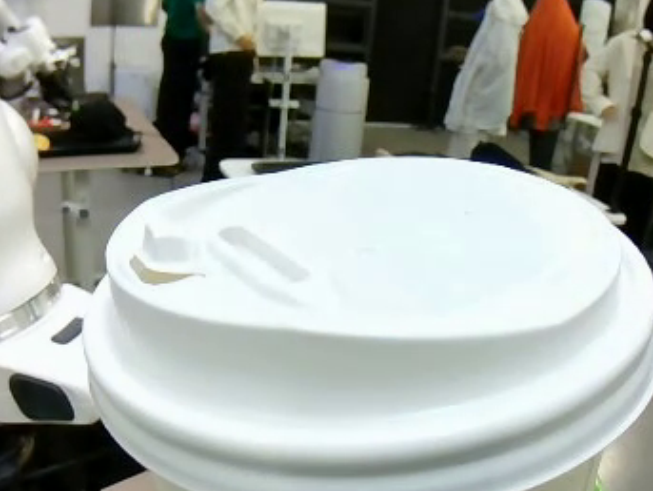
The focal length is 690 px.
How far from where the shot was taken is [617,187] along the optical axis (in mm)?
3168

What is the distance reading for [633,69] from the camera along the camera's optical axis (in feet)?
9.861

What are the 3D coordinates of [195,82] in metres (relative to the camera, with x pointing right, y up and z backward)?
(-0.930, 1.156, -4.792)

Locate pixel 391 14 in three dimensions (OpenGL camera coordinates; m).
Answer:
(0.656, 2.422, -6.992)

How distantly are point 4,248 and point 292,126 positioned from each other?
5.205m

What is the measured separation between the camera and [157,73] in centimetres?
633.6

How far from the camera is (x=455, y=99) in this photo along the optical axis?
3.721 metres

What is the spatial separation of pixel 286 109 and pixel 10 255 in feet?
16.095

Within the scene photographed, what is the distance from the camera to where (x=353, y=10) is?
6827mm

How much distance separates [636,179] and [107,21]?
484.4 centimetres

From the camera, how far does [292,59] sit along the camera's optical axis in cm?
541.6

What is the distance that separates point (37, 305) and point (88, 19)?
6.341 meters

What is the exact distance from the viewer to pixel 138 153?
209.9cm

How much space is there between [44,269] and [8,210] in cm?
4.0

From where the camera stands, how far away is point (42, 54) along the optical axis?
2.093 m

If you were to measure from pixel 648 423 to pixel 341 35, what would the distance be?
5279mm

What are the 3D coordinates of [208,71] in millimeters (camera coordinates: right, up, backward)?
(-735, 1087, -4209)

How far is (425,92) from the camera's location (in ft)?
24.499
